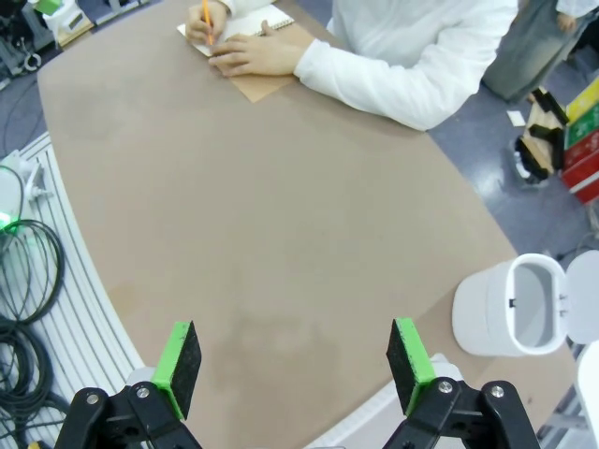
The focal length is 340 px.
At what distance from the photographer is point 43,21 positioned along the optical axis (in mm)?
1423

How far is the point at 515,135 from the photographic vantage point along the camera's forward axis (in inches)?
71.21

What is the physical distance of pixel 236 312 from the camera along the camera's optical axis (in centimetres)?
45.1

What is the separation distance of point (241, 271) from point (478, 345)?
1.165 ft

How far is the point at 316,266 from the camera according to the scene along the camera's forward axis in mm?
482

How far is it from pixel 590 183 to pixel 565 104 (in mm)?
927

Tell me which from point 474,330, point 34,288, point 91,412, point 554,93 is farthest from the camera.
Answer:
point 554,93

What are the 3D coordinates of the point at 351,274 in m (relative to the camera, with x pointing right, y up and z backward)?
(0.075, -0.060, -0.483)

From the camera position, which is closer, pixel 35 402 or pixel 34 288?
pixel 35 402

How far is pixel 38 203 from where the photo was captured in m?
0.604

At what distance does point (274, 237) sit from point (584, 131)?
228.6 cm

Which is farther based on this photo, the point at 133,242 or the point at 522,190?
the point at 522,190

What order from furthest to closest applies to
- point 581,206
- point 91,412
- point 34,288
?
1. point 581,206
2. point 34,288
3. point 91,412

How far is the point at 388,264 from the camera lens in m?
0.494

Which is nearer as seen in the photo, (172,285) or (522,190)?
(172,285)

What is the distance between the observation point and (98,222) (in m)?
0.467

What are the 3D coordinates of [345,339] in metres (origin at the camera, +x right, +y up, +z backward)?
(0.065, -0.148, -0.455)

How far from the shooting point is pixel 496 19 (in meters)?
0.419

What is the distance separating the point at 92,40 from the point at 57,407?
784mm

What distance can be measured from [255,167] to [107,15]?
228.1cm

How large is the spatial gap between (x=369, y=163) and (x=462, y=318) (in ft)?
0.937

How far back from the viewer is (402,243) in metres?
0.506

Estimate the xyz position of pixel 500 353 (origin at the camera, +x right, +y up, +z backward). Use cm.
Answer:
(27.3, -16.3, -38.5)
